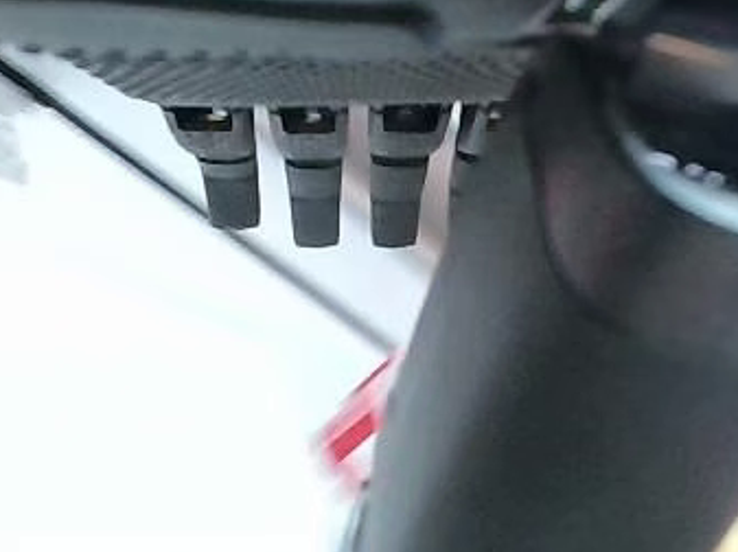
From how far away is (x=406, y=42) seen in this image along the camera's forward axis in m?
0.06

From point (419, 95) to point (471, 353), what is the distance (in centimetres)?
3.3

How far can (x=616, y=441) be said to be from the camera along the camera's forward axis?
6.1cm

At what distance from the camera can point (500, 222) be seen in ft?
0.21

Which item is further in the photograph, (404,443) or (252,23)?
(404,443)

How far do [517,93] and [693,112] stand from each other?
0.02 m

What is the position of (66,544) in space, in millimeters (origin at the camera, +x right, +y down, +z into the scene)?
(-113, 100, 247)

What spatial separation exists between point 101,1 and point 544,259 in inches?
1.76

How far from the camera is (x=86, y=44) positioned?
0.214 feet

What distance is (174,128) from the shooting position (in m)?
0.12

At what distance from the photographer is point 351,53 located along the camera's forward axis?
65mm

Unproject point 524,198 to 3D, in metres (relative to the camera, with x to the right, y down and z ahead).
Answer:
(0.014, -0.007, 0.061)

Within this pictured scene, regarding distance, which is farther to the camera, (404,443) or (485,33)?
(404,443)

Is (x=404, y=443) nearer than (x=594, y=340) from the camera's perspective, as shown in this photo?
No

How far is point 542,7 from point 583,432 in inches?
1.50

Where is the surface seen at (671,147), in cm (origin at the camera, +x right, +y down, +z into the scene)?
(2.4, -1.0, 5.4)

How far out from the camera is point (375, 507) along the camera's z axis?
0.301 ft

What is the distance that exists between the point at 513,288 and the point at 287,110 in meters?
0.08

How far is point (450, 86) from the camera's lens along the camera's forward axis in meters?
0.07

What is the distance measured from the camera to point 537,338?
0.06 meters

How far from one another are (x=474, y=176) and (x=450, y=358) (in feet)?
0.06
